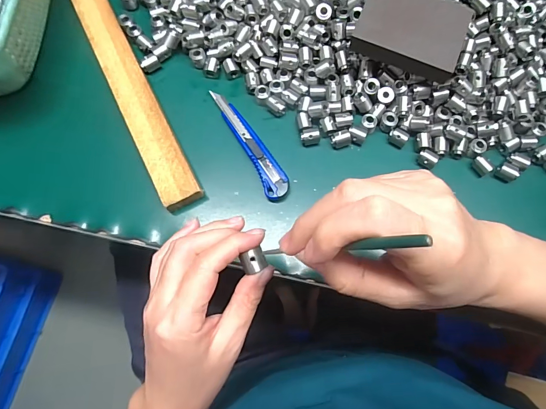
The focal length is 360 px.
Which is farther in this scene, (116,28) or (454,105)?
(116,28)

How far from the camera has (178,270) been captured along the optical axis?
0.779 feet

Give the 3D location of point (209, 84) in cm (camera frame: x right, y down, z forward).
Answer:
(-6.6, -13.0, 38.3)

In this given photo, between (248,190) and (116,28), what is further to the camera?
(116,28)

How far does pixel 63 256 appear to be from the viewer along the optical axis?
1126 mm

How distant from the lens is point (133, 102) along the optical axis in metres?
0.365

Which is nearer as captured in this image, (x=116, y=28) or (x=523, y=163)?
(x=523, y=163)

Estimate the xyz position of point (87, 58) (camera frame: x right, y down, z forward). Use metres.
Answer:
(-0.200, -0.164, 0.408)

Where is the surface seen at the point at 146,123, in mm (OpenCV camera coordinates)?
(-120, -81, 359)

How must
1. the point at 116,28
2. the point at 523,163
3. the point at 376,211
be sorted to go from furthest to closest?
1. the point at 116,28
2. the point at 523,163
3. the point at 376,211

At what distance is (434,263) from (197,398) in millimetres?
179

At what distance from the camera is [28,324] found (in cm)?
104.7

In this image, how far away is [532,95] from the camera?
1.062 feet

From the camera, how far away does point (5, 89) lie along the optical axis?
378mm

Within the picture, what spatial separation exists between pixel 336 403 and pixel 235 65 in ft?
1.044

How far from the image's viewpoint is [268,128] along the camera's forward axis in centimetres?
36.2

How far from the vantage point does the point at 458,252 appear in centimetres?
14.9

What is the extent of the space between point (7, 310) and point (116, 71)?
0.828 meters

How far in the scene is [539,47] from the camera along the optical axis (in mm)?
338

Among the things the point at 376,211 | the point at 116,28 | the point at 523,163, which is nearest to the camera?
the point at 376,211

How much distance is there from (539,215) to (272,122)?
0.961 feet

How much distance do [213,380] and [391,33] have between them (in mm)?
315

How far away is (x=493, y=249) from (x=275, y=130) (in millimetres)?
234
